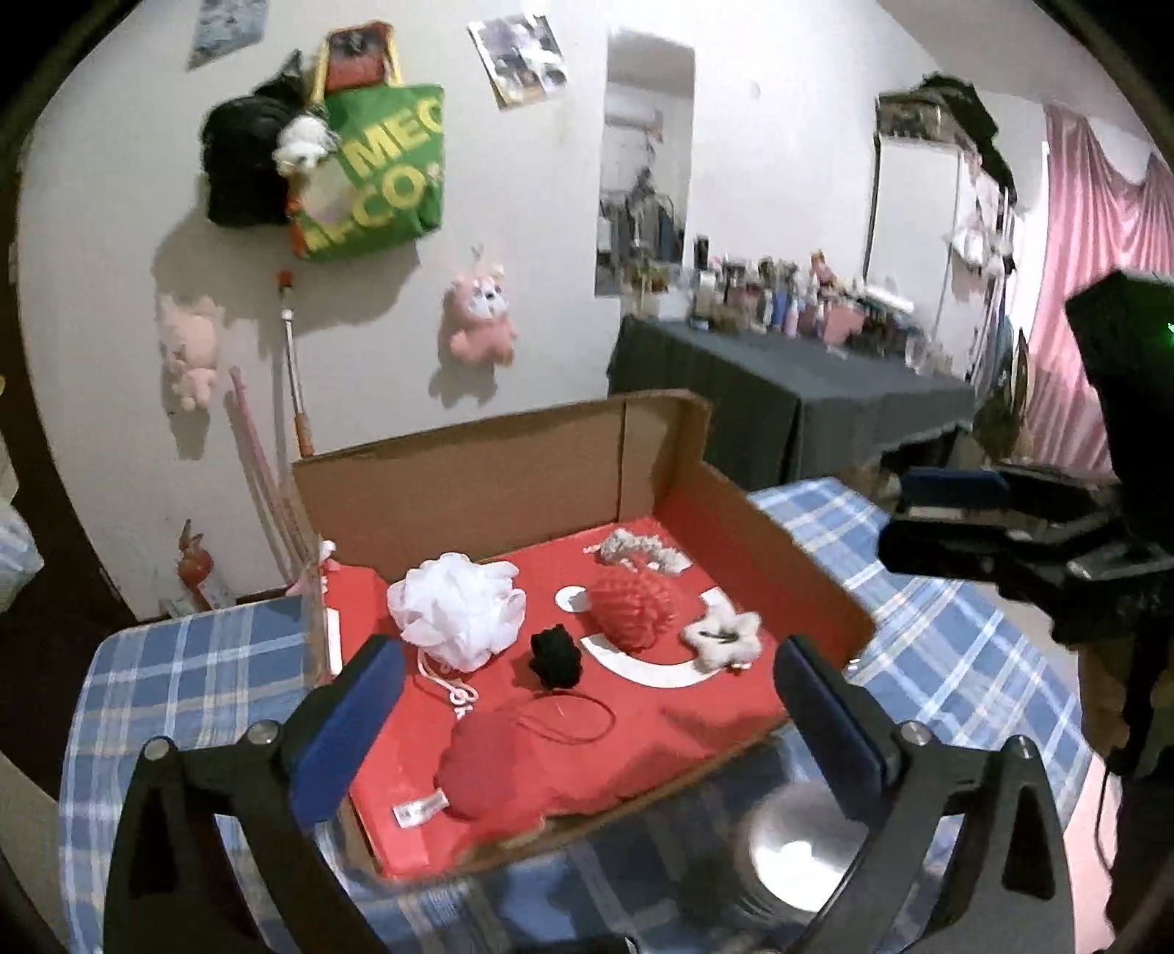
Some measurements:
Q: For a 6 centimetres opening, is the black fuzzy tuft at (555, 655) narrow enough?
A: Yes.
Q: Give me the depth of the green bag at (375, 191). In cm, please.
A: 63.3 centimetres.
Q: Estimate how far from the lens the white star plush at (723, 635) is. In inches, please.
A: 13.3 inches.
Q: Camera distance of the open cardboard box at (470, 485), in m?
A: 0.364 metres.
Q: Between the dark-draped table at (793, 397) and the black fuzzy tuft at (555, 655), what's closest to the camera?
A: The black fuzzy tuft.
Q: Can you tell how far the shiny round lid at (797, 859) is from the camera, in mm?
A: 110 millimetres.
